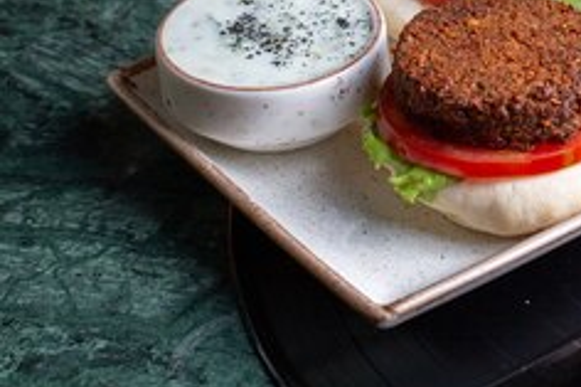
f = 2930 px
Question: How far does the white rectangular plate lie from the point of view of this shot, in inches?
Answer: Judging by eye, the white rectangular plate is 30 inches from the camera.

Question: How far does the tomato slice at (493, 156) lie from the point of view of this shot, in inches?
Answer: Judging by eye, the tomato slice at (493, 156) is 30 inches from the camera.

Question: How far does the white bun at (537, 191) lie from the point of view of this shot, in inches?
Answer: Judging by eye, the white bun at (537, 191) is 30 inches from the camera.

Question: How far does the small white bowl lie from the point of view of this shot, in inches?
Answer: Judging by eye, the small white bowl is 31 inches from the camera.

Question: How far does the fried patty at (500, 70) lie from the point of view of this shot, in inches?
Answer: Judging by eye, the fried patty at (500, 70) is 30 inches from the camera.

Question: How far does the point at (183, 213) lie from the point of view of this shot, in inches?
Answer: Judging by eye, the point at (183, 213) is 32 inches from the camera.

